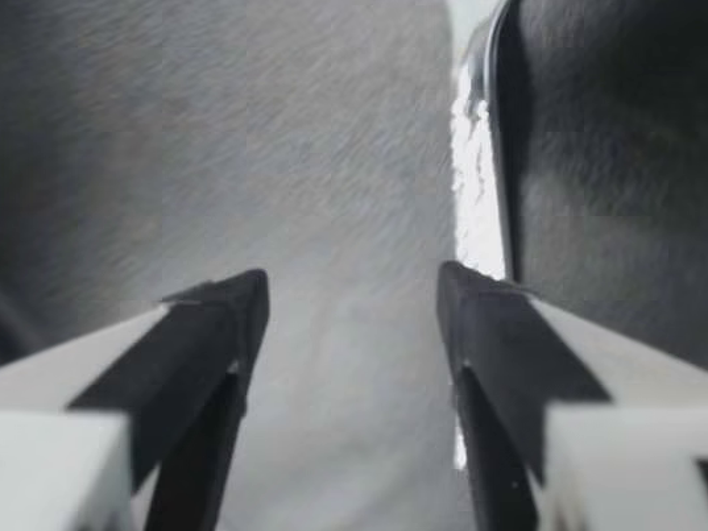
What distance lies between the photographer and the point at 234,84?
0.21m

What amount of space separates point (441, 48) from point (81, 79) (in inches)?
4.13

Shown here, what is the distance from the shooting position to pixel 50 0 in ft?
0.74

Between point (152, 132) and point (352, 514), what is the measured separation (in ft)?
0.43

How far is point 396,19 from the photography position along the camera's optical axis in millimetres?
191

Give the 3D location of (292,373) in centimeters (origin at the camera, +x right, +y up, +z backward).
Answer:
(-1.8, -3.2, -24.8)

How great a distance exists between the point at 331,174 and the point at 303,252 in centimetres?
2.5

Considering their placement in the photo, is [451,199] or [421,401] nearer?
[451,199]

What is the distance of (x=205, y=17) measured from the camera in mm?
210

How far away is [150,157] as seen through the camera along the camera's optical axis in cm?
23.5

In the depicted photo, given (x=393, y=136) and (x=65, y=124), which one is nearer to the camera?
(x=393, y=136)

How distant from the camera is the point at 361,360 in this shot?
232 millimetres

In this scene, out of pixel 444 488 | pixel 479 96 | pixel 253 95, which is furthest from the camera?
pixel 444 488

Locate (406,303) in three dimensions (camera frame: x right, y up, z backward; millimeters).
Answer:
(14, -10, -218)

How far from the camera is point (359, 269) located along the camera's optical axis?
0.720 feet

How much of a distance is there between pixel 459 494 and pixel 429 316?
2.30 inches

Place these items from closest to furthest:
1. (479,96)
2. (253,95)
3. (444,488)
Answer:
(479,96), (253,95), (444,488)

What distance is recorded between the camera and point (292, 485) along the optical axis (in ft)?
0.89

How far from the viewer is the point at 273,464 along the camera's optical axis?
0.27m

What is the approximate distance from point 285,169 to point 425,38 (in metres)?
0.05

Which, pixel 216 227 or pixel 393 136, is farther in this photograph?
pixel 216 227

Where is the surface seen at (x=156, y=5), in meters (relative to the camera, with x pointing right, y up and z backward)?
(-0.050, 0.066, -0.214)

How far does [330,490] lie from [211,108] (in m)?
0.12
